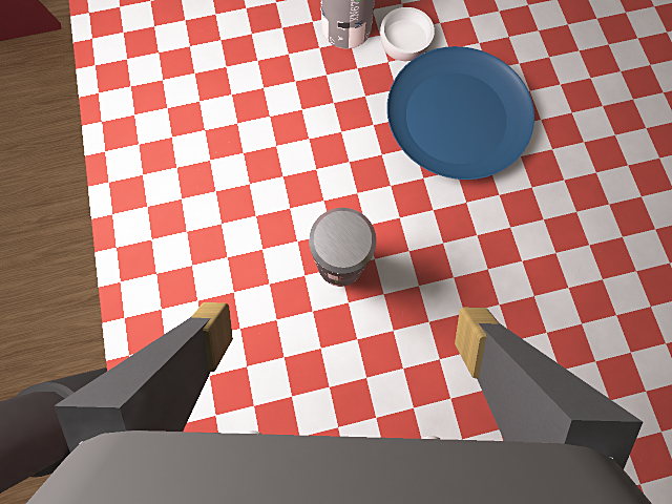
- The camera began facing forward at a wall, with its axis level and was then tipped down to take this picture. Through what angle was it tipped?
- 79 degrees
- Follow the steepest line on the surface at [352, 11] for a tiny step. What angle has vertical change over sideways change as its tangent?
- 90 degrees
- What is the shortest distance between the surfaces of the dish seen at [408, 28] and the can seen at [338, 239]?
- 254 mm
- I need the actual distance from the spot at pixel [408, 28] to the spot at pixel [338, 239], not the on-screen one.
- 357 mm
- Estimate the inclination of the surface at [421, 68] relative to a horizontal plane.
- 26 degrees
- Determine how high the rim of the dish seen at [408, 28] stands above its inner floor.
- 13 mm
